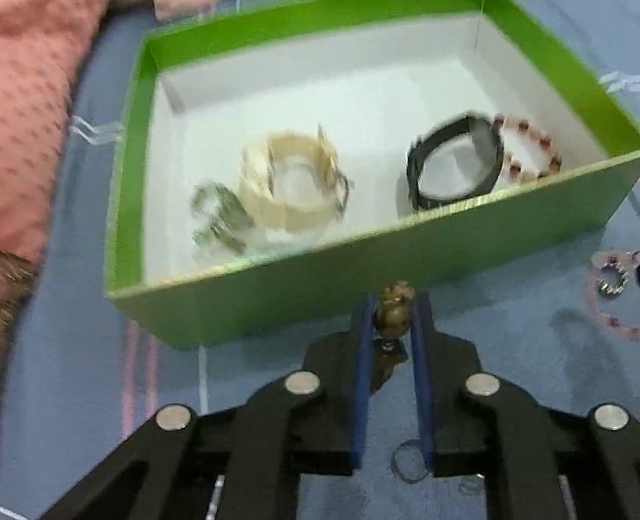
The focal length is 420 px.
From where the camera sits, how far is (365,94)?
301mm

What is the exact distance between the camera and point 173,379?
213 millimetres

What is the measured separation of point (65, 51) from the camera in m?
0.326

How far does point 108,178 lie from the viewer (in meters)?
0.289

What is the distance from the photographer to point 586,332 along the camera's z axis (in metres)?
0.196

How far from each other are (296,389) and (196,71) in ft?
0.922

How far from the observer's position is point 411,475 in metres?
0.178

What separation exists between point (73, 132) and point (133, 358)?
0.699 ft

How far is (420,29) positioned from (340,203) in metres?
0.171

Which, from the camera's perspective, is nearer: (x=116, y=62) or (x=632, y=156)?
(x=632, y=156)

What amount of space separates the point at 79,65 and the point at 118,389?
33.8 centimetres

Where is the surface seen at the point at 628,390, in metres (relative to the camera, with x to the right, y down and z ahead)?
(0.162, 0.079, 0.175)

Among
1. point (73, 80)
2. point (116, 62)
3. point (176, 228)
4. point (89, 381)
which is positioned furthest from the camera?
point (116, 62)

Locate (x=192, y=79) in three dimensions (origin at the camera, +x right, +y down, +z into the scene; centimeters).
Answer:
(-10.3, -13.4, 29.2)

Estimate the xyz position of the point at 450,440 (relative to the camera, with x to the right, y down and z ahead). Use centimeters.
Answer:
(2.2, 3.3, 6.7)

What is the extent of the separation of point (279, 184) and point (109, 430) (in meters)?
0.186

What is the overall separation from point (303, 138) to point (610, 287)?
0.211 meters

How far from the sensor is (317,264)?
17.0 centimetres

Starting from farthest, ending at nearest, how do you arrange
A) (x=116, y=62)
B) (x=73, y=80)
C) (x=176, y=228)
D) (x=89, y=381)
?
1. (x=116, y=62)
2. (x=73, y=80)
3. (x=176, y=228)
4. (x=89, y=381)

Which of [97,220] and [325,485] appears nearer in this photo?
[325,485]

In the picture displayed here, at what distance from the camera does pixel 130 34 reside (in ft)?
1.302

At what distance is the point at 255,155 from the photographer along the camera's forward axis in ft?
0.739
